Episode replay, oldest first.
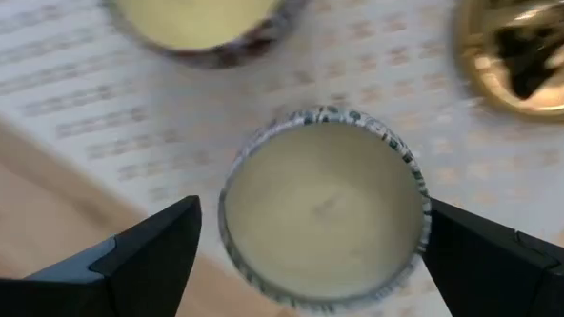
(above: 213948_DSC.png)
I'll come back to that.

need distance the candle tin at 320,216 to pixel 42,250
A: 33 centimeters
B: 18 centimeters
A: 33 centimeters
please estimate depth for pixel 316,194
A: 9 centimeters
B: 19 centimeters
A: 9 centimeters
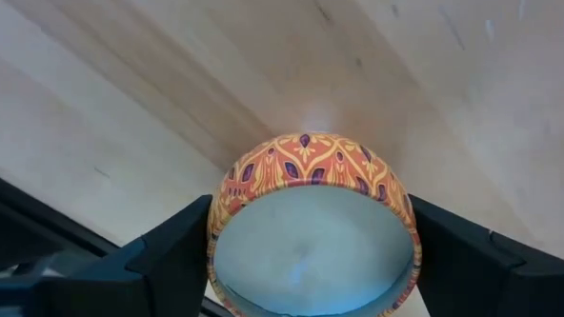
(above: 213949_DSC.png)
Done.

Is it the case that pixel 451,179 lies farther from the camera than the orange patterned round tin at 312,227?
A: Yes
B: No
A: Yes
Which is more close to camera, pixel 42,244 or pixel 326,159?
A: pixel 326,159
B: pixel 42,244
A: pixel 326,159
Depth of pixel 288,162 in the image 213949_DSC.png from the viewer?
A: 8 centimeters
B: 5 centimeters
A: 8 centimeters
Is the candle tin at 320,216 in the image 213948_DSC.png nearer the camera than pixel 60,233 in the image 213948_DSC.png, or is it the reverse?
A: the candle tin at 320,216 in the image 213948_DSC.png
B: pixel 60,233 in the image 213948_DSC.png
A: the candle tin at 320,216 in the image 213948_DSC.png
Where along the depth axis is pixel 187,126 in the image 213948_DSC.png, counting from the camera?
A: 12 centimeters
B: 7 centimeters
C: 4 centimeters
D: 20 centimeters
A: 12 centimeters
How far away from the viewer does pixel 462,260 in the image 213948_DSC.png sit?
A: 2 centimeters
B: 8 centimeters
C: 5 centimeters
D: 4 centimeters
B: 8 centimeters
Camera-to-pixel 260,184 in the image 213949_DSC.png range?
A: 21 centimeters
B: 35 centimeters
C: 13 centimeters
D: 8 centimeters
D: 8 centimeters
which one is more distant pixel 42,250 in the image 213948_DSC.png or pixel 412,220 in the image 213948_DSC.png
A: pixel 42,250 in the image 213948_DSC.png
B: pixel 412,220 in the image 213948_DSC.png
A: pixel 42,250 in the image 213948_DSC.png
